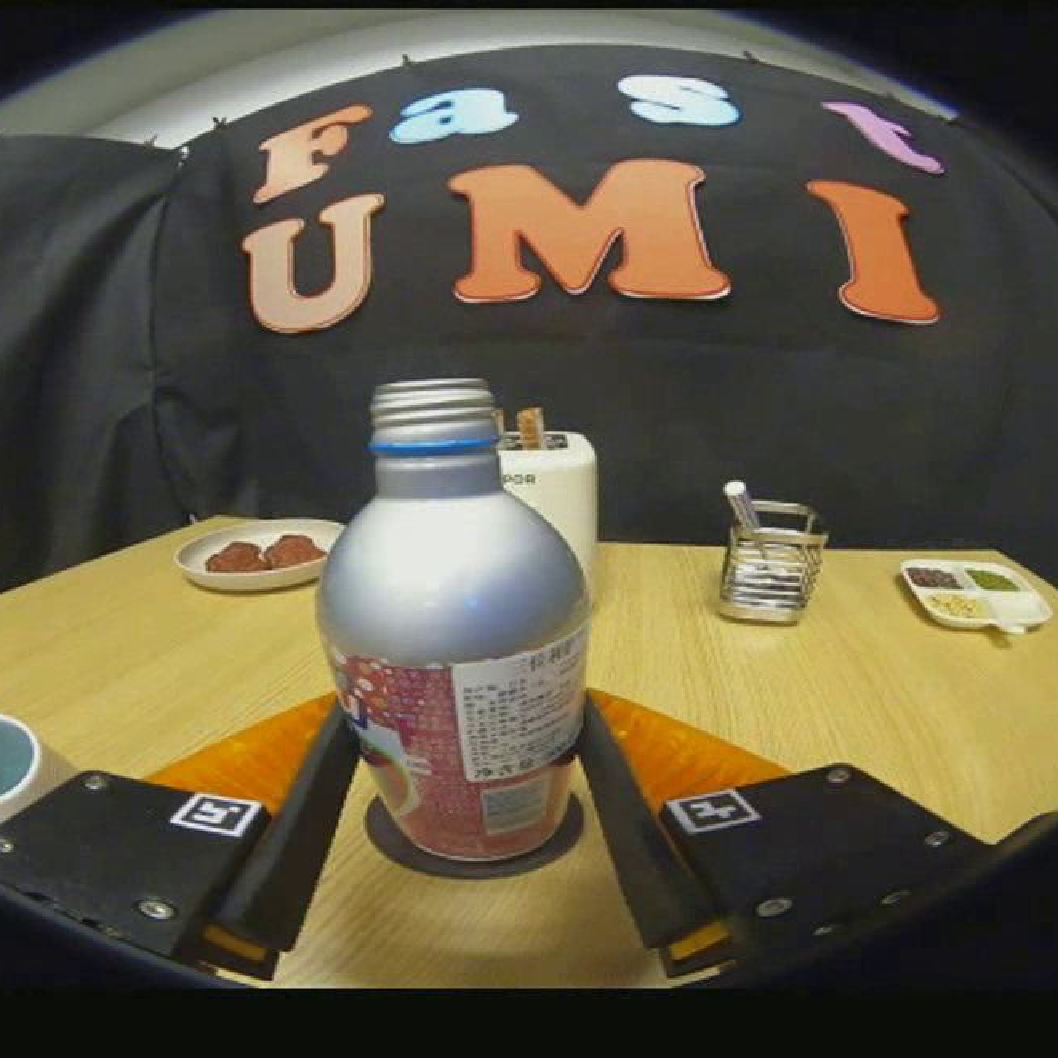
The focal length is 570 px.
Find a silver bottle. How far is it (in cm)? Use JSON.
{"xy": [455, 596], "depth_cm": 9.7}
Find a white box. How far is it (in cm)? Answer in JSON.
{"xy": [559, 492], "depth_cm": 33.1}
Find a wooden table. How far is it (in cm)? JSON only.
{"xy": [855, 692], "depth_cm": 22.9}
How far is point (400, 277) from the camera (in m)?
0.62
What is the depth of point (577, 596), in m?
0.11
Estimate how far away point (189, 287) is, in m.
0.82
